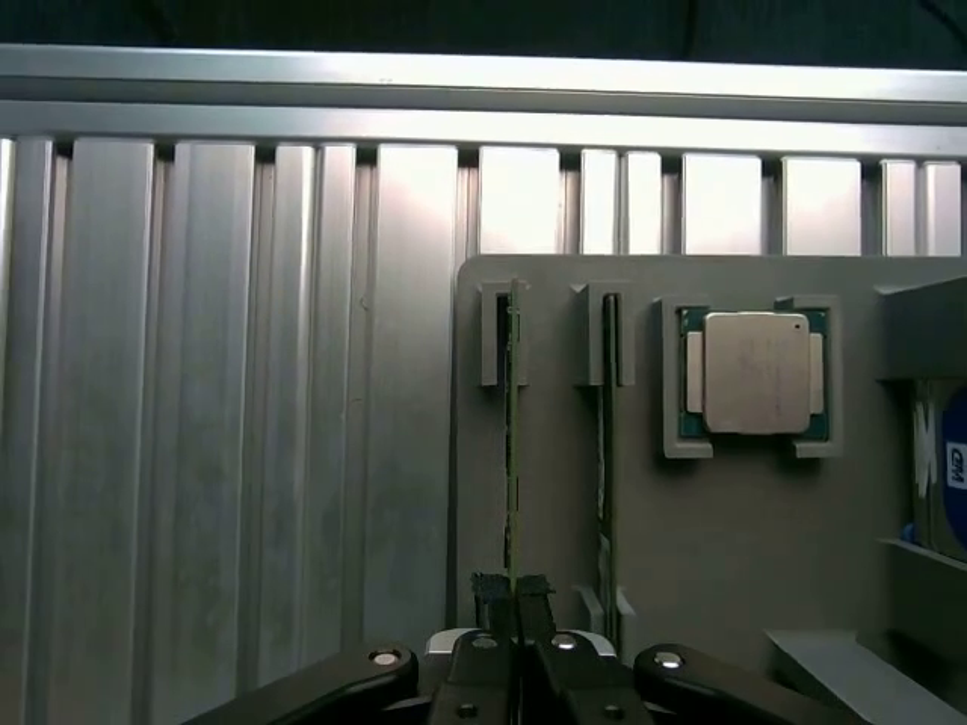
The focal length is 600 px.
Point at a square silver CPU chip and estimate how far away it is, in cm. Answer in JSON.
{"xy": [753, 351], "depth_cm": 20.8}
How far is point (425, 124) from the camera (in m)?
0.232
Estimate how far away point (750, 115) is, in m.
0.236
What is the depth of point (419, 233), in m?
0.230
